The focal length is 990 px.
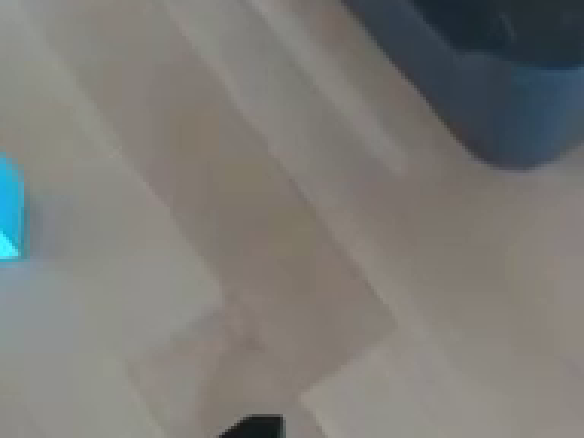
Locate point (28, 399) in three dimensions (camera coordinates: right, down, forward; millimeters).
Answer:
(-97, 68, 368)

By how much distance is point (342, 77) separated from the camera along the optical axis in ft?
1.406

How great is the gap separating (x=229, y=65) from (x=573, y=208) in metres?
0.158

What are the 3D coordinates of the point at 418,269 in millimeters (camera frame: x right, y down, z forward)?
(50, 20, 385)

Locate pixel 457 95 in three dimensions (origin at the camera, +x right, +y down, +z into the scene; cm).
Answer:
(6.5, -4.7, 38.2)

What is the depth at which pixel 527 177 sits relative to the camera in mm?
401

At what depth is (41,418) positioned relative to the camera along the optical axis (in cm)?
36.4

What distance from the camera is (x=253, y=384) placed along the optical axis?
366 mm

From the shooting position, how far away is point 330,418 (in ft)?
1.175

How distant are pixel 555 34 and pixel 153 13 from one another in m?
0.177

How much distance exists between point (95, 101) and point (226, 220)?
8.1 centimetres

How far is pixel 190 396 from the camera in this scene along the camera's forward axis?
36.5 centimetres

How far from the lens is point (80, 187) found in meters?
0.410

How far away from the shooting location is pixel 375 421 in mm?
357

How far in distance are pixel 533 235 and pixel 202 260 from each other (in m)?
0.132

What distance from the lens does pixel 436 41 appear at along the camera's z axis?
0.367 m
